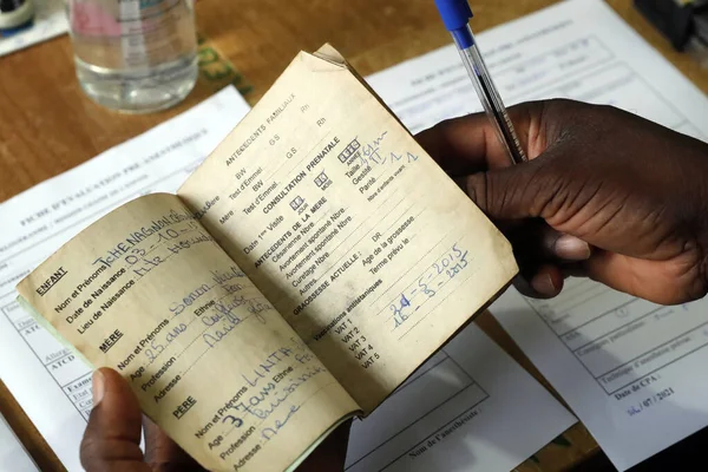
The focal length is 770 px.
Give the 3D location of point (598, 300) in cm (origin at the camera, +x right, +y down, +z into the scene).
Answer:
(17, 5, 54)

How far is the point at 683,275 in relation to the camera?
456 mm

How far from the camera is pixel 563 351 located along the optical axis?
51cm

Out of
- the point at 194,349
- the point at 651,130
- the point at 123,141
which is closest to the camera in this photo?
the point at 194,349

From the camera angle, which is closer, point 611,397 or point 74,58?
point 611,397

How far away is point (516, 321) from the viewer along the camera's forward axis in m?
0.53

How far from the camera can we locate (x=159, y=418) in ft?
1.17

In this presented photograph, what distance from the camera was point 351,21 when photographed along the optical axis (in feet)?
2.24

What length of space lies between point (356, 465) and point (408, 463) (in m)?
0.03

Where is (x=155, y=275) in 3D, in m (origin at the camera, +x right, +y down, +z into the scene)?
(-0.10, 0.02, 0.37)

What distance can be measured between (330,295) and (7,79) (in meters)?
0.39

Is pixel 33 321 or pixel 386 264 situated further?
pixel 33 321

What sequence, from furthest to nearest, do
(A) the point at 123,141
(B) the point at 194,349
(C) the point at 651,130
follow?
(A) the point at 123,141 → (C) the point at 651,130 → (B) the point at 194,349

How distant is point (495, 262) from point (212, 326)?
0.45 feet

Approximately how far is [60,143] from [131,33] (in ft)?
0.35

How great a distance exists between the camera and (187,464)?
41cm

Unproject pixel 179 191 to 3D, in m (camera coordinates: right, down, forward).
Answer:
(-0.10, -0.02, 0.42)

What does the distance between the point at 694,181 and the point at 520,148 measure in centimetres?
10

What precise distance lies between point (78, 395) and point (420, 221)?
253 mm

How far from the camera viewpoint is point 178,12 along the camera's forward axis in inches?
22.8

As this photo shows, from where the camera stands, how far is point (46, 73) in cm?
63

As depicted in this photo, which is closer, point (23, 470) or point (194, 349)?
point (194, 349)

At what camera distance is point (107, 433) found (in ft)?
1.22
